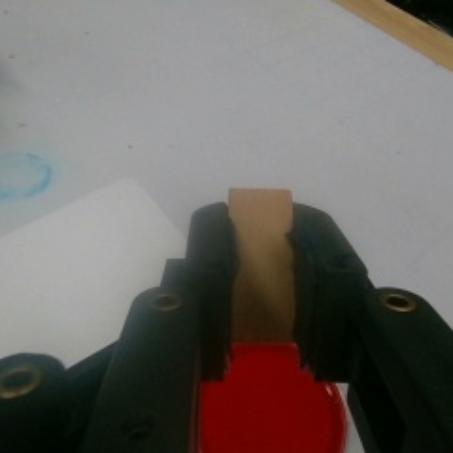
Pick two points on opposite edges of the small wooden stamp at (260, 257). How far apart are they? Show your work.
Real size ≈ 3.8 cm
Edge pixels: (260, 189), (262, 342)
Apparent size = √((262 - 260)² + (342 - 189)²) = 153 px
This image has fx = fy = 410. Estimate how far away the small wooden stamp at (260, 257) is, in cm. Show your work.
Depth = focal length × real size / apparent size = 410 × 3.8 / 153 = 10.2 cm
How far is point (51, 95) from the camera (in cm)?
33.4
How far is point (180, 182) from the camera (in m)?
0.291
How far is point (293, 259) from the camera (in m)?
0.096
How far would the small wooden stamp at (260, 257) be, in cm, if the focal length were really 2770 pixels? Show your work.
Depth = focal length × real size / apparent size = 2770 × 3.8 / 153 = 68.8 cm
